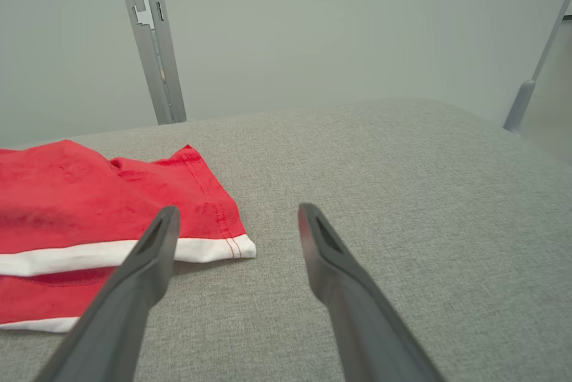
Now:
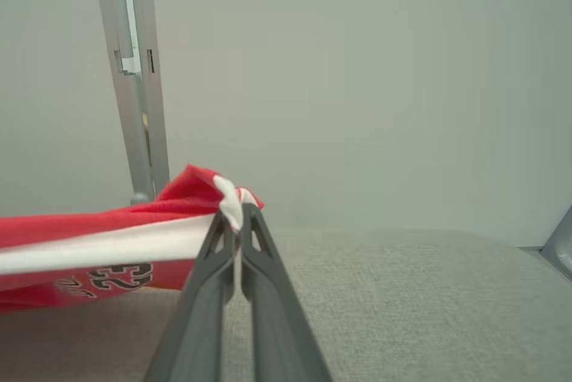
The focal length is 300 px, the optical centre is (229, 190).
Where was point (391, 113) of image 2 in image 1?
[353, 27]
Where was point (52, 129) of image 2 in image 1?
[90, 78]
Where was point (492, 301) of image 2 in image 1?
[401, 113]
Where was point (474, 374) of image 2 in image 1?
[379, 135]
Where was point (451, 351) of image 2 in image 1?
[369, 130]
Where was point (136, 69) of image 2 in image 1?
[149, 20]
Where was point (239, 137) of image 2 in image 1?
[235, 65]
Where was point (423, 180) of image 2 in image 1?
[387, 82]
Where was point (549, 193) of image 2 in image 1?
[497, 82]
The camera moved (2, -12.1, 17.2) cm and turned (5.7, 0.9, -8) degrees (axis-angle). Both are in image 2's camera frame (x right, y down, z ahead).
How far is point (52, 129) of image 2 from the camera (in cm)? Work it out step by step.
Match in image 1: (90, 78)
Lens distortion: small
With the camera's turn undone = (90, 78) rotated by (-5.7, -0.9, 8) degrees = (104, 92)
Shift in x = 104 - 52 = 52 px
Pixels from centre = 104 - 229 = -125 px
Depth = (focal length · move right - pixels from centre · move ahead) / shift = (300 · 2 - (-125) · 17.2) / 52 = (600 - (-2150)) / 52 = 2750 / 52 = 52.9 cm
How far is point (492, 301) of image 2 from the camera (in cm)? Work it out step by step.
Match in image 1: (401, 113)
Lens distortion: too large to triangulate
Estimated depth ≈ 23.8 cm
